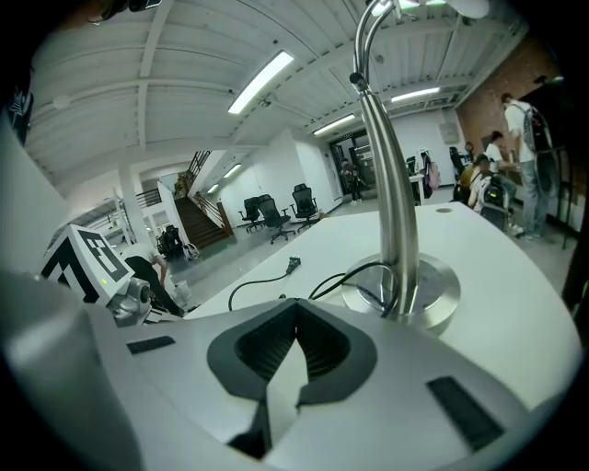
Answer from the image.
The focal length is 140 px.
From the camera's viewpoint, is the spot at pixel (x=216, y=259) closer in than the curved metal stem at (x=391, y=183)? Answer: No
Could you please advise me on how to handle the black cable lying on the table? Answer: Grip it gently by the connector at its end and avoid pulling or kinking the cord.
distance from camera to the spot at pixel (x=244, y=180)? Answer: Approximately 4.85 m
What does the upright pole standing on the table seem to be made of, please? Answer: Shiny, silver-coloured metal
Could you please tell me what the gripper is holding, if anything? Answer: It doesn't appear to be holding anything.
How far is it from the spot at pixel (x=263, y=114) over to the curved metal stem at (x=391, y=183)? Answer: Approximately 3.18 m
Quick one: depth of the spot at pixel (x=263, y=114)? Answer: Approximately 2.20 m
